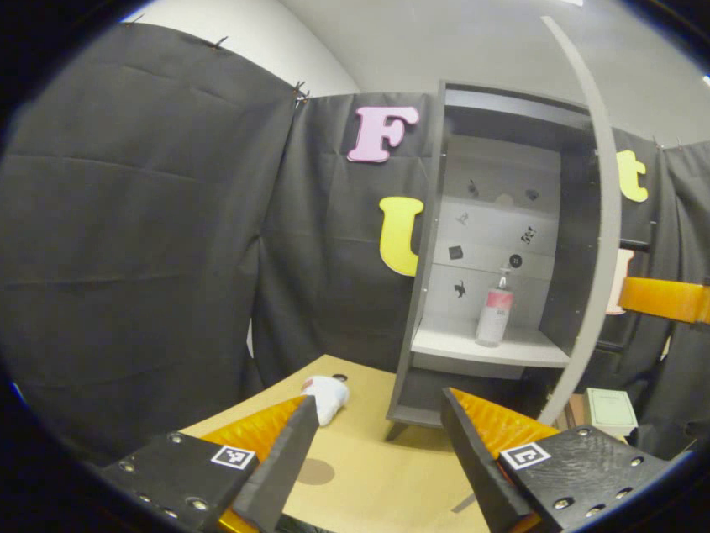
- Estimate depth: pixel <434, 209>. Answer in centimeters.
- 47.8 centimeters
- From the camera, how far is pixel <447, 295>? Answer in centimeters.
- 76.8 centimeters
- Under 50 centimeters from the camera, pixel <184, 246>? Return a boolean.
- false
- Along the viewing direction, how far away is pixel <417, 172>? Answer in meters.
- 0.978 meters
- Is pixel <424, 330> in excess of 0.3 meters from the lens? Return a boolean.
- true
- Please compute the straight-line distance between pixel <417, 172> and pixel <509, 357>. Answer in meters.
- 0.827 meters
